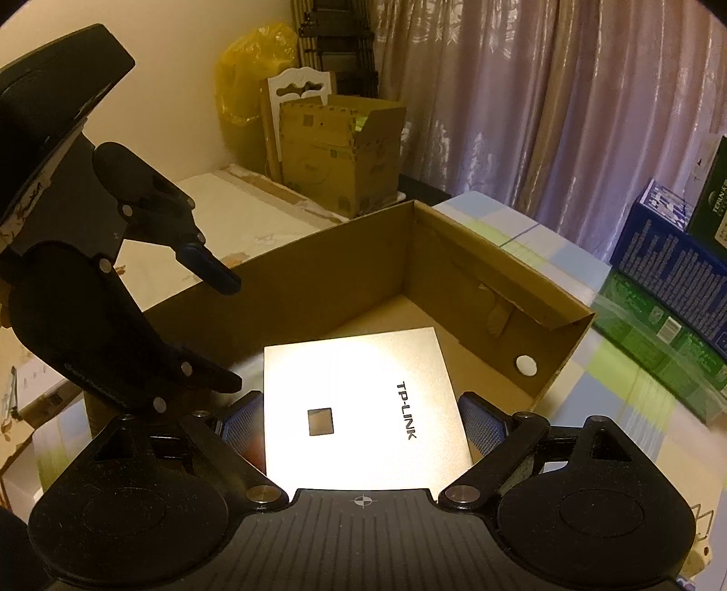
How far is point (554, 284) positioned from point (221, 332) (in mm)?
276

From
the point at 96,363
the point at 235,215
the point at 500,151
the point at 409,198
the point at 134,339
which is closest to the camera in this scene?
the point at 96,363

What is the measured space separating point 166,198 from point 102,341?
10.4 centimetres

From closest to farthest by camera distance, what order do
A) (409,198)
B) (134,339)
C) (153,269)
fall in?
1. (134,339)
2. (153,269)
3. (409,198)

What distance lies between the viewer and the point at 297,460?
11.5 centimetres

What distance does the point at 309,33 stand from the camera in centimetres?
119.4

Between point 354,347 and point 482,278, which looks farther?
point 482,278

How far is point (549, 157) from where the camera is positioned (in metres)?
1.109

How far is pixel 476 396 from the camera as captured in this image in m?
0.125

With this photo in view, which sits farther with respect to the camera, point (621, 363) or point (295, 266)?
point (621, 363)

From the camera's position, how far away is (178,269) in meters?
0.891

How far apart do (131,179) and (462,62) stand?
156.2 cm

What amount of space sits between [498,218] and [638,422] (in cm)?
42.4

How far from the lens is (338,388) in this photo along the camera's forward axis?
13.2cm

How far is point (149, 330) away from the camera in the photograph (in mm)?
129

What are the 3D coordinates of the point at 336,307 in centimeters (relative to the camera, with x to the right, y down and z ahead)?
(-2.5, -0.7, 35.4)

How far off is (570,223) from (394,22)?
1.318 metres

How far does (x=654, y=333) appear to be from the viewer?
30.6 centimetres

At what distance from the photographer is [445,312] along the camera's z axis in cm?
36.5

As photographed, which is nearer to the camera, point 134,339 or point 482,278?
point 134,339

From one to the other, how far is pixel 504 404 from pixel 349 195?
961mm

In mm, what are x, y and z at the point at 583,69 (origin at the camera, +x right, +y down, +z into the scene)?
(814, -895, 799)

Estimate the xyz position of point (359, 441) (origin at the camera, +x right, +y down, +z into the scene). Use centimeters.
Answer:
(-0.1, 4.7, 12.0)
